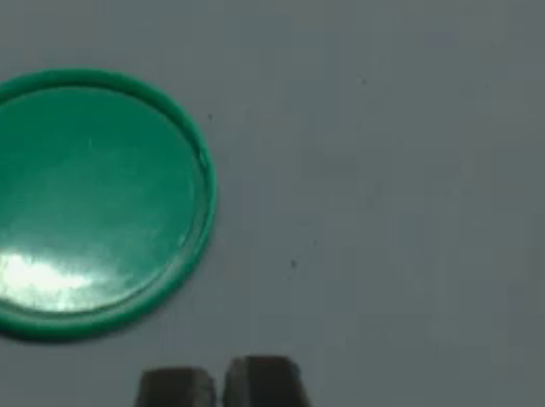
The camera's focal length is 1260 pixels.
How far does the camera sit from the lid located at column 65, row 204? A rough figure will do. Say it as you would aloud. -> Fourteen inches
Say whether point column 331, row 13 is located less than 21 inches from the camera that shot this. -> Yes
Quick check: how far is point column 518, row 131 from point column 36, row 239? A rough figure will do. Say it as you would aloud. -> Six inches
Now find how far the lid located at column 65, row 204 is from point column 323, row 57. A rough figure will do. Say it as you would aloud. -> Four inches
Let me know the depth of point column 518, row 131. A rough figure will do. Say it as you would aloud. -> Fifteen inches
